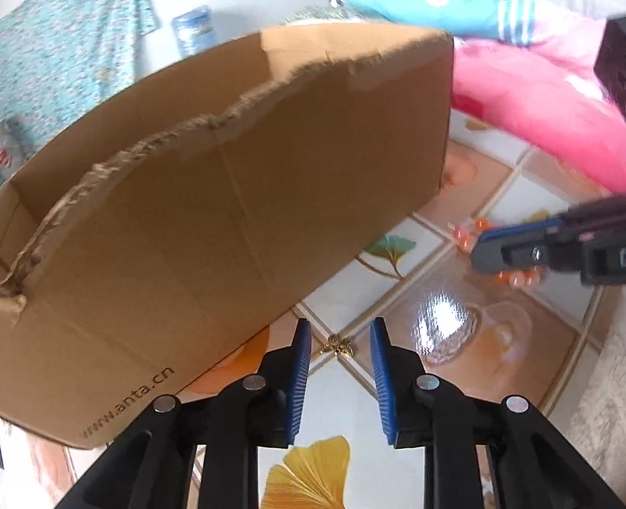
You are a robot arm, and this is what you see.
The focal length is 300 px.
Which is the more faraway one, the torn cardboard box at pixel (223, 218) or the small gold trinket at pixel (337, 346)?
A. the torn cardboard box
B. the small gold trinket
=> B. the small gold trinket
